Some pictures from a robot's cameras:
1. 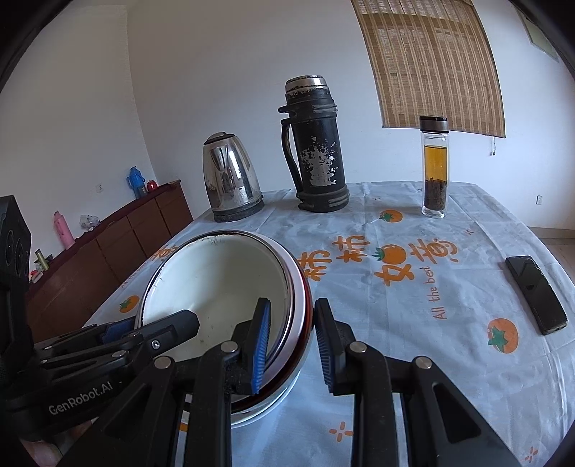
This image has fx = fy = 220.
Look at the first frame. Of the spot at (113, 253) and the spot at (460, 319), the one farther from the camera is the spot at (113, 253).
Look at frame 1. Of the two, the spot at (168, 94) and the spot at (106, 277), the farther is the spot at (168, 94).
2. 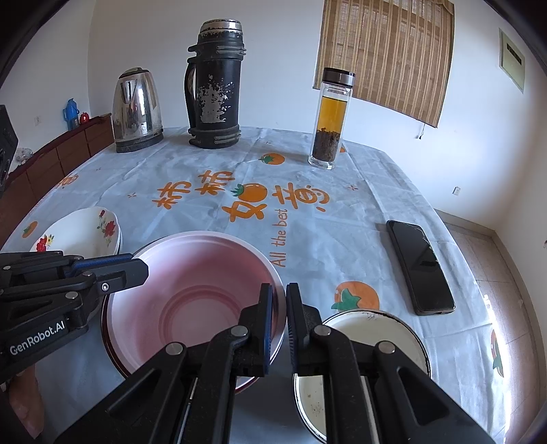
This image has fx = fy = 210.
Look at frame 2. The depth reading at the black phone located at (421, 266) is 0.8 feet.
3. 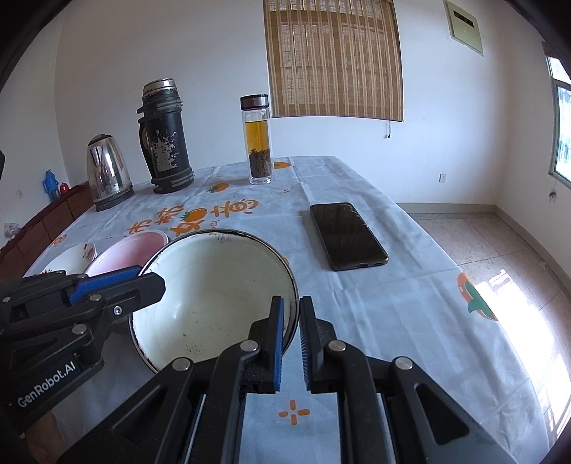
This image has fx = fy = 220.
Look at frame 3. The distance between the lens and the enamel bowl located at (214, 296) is 0.5 feet.
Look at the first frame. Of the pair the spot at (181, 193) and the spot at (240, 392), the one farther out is the spot at (181, 193).
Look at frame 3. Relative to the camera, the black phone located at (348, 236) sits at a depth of 1.0 feet.
